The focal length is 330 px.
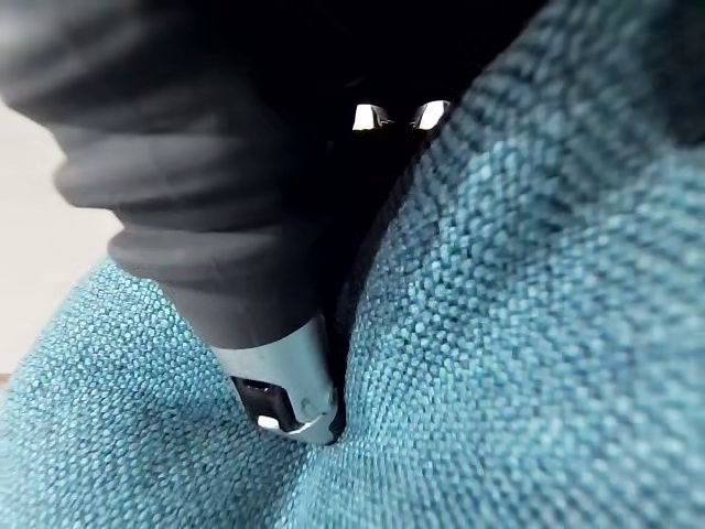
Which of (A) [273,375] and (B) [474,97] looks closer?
(B) [474,97]

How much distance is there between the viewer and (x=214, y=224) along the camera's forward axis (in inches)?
2.04

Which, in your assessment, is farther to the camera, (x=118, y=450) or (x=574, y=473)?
(x=118, y=450)

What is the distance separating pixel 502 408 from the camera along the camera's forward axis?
4.5 cm

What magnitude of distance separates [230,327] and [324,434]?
3.6 centimetres

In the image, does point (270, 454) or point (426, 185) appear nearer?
point (426, 185)

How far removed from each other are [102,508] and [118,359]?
0.113 feet

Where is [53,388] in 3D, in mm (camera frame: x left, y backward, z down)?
(75, -86, 29)

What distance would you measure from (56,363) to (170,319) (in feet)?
0.109

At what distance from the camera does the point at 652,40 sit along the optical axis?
0.031m

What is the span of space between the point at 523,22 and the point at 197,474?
4.00 inches

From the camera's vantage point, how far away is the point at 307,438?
8.7cm

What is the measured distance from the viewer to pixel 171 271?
0.187ft

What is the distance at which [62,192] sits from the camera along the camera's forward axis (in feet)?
0.179

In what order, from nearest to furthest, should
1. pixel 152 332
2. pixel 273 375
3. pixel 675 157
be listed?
pixel 675 157 < pixel 273 375 < pixel 152 332

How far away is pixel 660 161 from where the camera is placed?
0.034 m

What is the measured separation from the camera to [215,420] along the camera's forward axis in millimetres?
82

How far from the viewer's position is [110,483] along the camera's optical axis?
6.8 cm

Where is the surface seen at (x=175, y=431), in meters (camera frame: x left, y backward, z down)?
(0.039, -0.077, 0.036)

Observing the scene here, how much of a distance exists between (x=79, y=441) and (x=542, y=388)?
9.6 cm

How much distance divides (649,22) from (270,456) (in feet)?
0.325

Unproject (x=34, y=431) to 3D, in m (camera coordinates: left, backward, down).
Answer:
(0.070, -0.075, 0.035)

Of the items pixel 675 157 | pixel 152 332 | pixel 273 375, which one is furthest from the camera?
pixel 152 332
